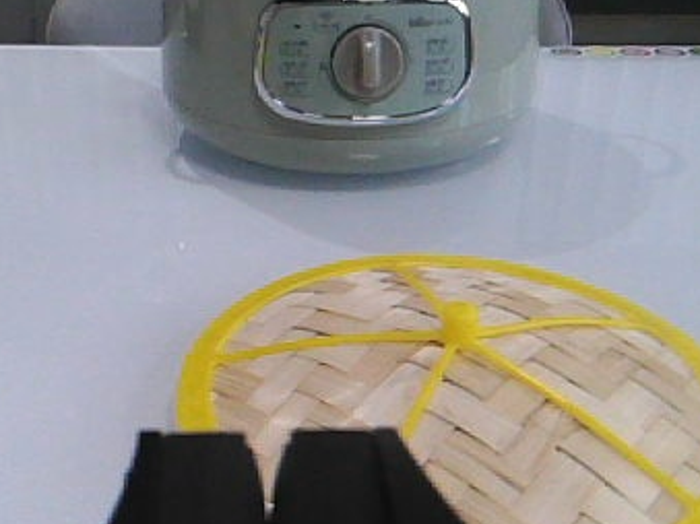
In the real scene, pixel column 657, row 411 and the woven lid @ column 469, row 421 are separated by 2.9 in, point to point.
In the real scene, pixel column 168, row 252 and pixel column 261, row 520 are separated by 17.7 in, point to point.
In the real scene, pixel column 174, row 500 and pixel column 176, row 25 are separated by 21.3 in, point to point.
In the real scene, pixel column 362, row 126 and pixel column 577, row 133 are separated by 7.9 in, point to point.
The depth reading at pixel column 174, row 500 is 4.0 in.
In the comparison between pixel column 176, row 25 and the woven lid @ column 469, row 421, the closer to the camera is the woven lid @ column 469, row 421.
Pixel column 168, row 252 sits 21.3 in from the camera.
